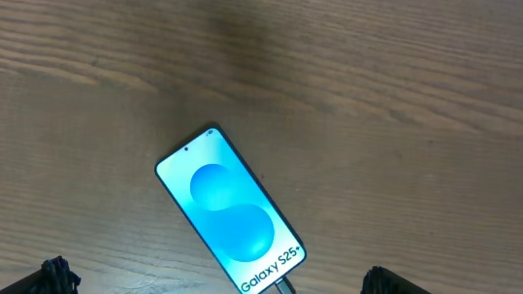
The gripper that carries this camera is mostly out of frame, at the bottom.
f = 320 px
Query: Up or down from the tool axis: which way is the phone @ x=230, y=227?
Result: It's down in the gripper's frame.
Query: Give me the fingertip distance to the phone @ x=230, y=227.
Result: Around 20.4cm to the phone @ x=230, y=227.
